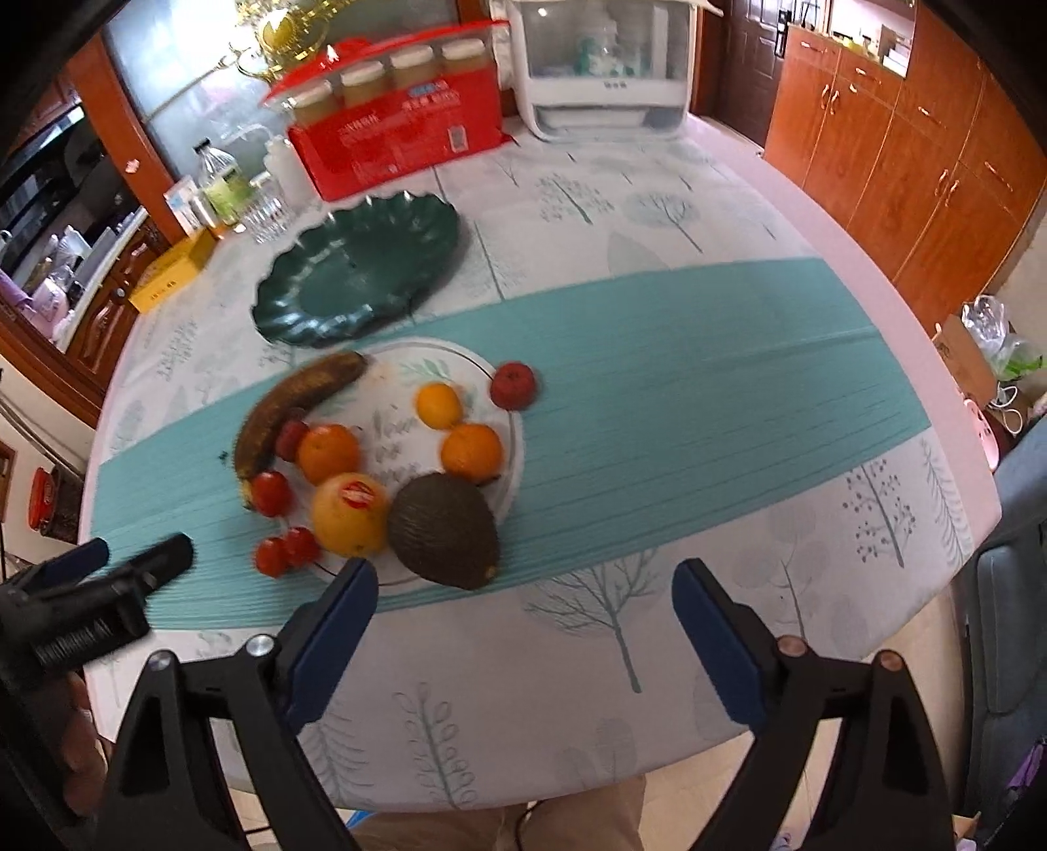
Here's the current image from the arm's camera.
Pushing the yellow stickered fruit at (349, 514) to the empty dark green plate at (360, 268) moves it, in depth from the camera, farther
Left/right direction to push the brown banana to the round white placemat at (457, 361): right.
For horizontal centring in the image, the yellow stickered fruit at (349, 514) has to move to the right.
